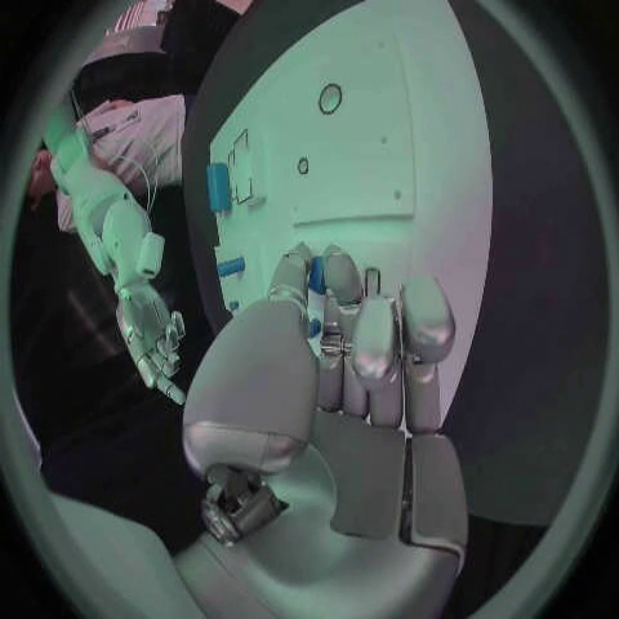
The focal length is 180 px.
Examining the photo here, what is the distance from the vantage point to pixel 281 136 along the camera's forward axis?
5.57 inches

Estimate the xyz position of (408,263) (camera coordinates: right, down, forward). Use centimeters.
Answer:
(6.6, -2.5, 10.8)

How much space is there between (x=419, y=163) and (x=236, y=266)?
0.720 feet

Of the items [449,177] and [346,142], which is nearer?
[449,177]

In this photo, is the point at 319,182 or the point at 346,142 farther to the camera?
the point at 319,182

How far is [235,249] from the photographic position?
0.253 metres

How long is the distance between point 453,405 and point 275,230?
22.5cm

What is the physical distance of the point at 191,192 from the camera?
375 mm

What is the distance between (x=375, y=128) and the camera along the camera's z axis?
0.090 meters

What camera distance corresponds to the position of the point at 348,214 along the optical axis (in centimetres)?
12.3

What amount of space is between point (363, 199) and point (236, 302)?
0.781 feet

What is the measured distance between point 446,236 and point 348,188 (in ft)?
0.241

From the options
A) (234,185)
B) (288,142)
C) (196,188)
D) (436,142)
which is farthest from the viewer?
(196,188)

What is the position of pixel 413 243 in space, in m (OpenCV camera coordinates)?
(0.067, -0.036, 0.102)

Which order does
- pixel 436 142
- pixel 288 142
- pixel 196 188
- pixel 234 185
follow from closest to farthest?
pixel 436 142 → pixel 288 142 → pixel 234 185 → pixel 196 188

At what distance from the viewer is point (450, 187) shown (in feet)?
0.249

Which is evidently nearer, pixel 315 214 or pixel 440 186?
pixel 440 186

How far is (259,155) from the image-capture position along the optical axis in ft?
0.526

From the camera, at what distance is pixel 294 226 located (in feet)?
0.543

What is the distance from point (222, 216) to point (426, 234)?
299 mm

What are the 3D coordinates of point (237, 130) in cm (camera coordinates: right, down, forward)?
(-10.4, -20.1, 18.4)

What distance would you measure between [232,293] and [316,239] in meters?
0.202

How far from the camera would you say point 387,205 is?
10.3cm
